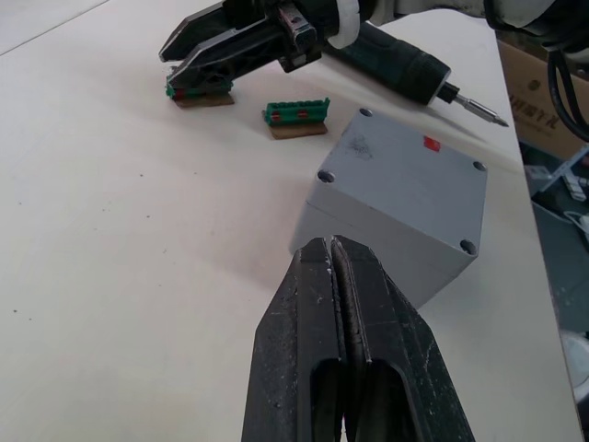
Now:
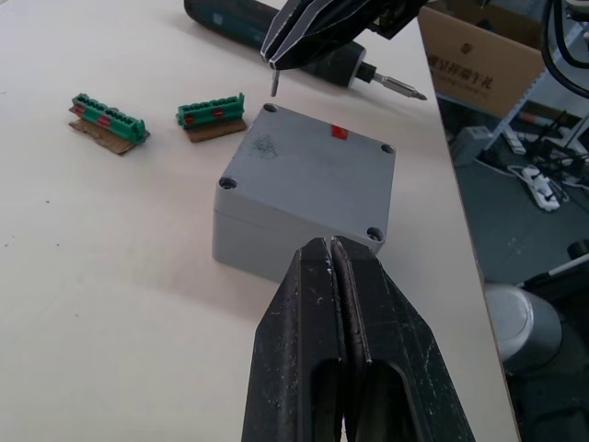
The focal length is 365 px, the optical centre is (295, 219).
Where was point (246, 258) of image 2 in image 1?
hidden
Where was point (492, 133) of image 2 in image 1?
[552, 174]
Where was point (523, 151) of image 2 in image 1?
[583, 198]
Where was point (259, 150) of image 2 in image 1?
[354, 150]
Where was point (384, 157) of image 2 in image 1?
[475, 174]
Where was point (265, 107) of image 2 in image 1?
[361, 111]
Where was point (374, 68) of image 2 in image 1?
[457, 89]
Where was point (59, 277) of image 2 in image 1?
[147, 246]
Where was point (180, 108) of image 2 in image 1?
[269, 105]
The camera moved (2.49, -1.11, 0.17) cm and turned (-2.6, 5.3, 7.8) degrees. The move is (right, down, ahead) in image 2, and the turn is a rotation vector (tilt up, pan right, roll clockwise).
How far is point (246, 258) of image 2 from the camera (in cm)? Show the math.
Same point in image 1: hidden, so can't triangulate
Depth ~ 18.8 cm
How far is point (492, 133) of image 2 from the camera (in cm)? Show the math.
Same point in image 1: (552, 174)
Lens distortion: small
Without the rotation = (552, 174) rotated by (2.6, -5.3, -7.8) degrees = (497, 129)
Parallax in x = 497 - 492 = 5 px, too small to triangulate
Depth ~ 141.2 cm
